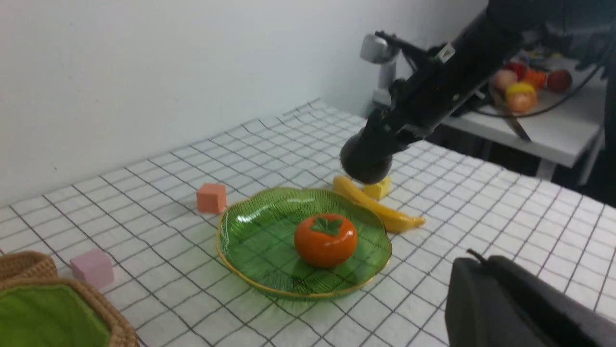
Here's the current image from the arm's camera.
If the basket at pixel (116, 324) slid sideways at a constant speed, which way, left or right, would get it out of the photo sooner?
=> left
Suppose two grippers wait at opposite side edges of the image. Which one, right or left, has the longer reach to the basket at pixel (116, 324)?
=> right
